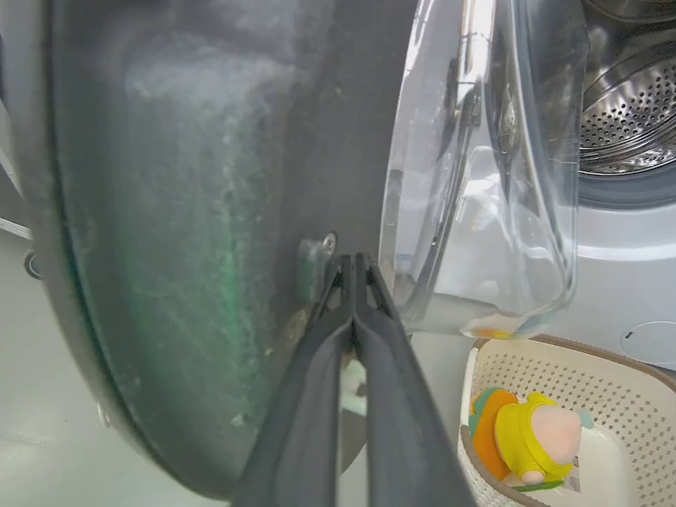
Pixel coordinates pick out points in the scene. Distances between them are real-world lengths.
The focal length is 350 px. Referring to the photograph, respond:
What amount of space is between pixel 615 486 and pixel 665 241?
361 mm

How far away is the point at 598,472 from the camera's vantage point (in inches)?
18.60

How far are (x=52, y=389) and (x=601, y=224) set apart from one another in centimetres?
96.8

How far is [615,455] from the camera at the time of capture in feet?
1.587

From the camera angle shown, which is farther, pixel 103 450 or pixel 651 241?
pixel 103 450

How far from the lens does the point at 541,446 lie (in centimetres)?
39.5

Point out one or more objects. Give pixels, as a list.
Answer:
- small latch (313, 257)

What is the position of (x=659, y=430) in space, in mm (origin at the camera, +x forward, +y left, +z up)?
(432, -443, -247)

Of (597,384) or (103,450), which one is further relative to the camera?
(103,450)

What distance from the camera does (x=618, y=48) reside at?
60.1 centimetres

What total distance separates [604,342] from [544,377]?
0.553ft

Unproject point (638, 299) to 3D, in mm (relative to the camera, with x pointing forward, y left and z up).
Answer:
(504, -476, -74)

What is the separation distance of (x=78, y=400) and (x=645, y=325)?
0.984m

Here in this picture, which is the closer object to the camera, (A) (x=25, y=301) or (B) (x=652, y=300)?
(B) (x=652, y=300)

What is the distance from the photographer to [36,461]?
1.805 feet

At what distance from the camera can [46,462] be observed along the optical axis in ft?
1.802

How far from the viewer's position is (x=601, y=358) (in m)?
0.463

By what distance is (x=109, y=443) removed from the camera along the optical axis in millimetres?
568
